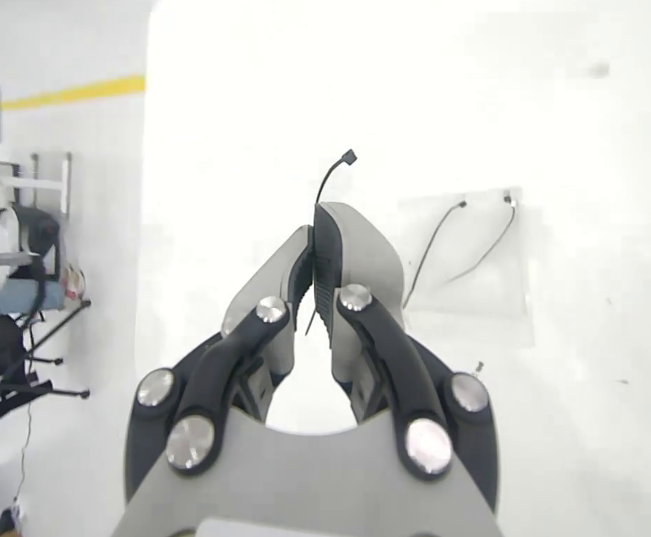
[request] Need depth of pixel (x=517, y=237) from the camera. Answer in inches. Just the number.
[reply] 8.5
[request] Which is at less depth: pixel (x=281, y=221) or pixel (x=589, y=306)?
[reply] pixel (x=589, y=306)
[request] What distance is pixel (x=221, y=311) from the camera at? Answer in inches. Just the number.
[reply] 15.1
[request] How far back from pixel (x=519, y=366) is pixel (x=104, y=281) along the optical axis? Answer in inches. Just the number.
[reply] 69.6
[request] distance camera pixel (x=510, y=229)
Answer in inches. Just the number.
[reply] 8.5
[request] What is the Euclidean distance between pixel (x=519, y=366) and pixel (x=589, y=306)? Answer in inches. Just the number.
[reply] 2.3
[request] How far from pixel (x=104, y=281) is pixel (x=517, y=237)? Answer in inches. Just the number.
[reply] 93.7
